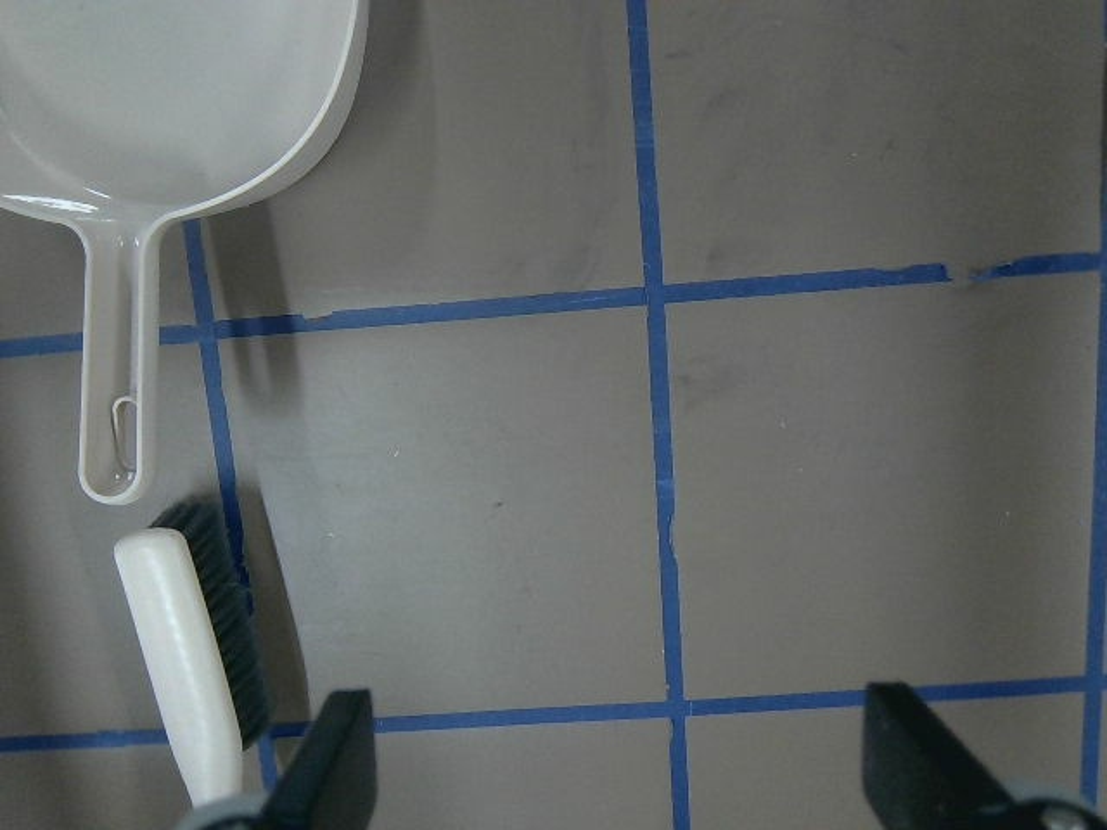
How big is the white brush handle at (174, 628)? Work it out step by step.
Physical size ≈ 14.4 cm
Opposite edges: (146, 532), (223, 795)
Size in the image = sqrt((223 - 146)^2 + (795 - 532)^2) = 274 px
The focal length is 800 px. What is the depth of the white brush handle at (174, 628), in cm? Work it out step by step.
Depth = focal length * physical size / size in the image = 800 * 14.4 / 274 = 42.0 cm
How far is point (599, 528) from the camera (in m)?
0.45
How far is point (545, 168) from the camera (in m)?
0.42
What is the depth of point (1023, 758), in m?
0.46
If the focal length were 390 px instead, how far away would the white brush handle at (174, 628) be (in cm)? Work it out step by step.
Depth = focal length * physical size / size in the image = 390 * 14.4 / 274 = 20.5 cm
